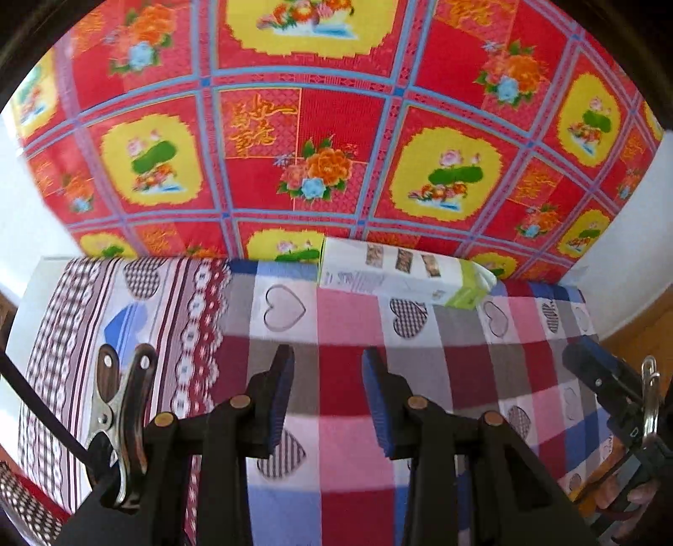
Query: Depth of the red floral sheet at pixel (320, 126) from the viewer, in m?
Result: About 0.180 m
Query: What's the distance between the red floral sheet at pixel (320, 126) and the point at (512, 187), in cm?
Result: About 21.5 cm
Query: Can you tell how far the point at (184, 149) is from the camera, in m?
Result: About 0.183 m
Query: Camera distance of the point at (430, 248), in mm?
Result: About 308 mm
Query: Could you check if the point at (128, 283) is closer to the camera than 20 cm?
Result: Nope
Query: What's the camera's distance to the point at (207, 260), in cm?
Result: About 31.3 cm
